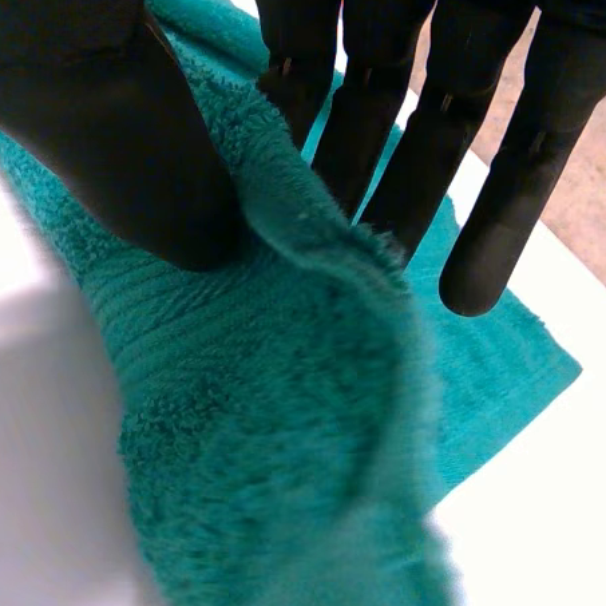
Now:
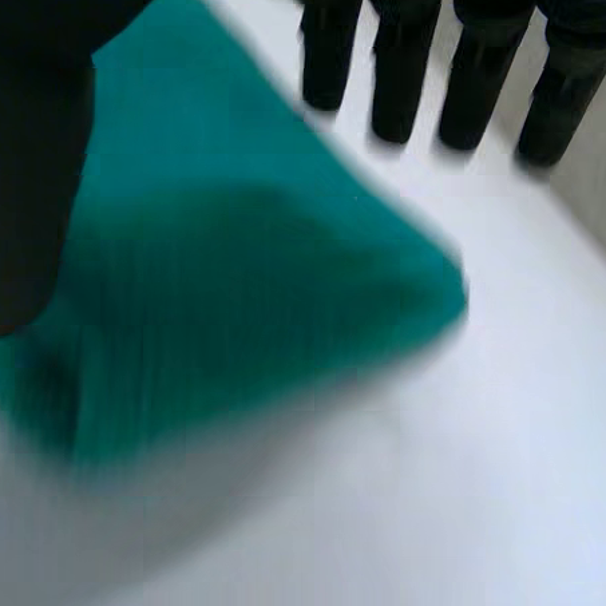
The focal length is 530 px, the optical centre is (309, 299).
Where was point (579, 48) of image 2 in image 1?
on the gripper
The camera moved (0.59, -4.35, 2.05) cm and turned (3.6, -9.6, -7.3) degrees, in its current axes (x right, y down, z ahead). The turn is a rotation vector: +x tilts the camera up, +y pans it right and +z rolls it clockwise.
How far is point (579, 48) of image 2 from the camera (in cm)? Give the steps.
Match in image 1: it moves with the camera, so can't triangulate
Depth ~ 10.1 cm
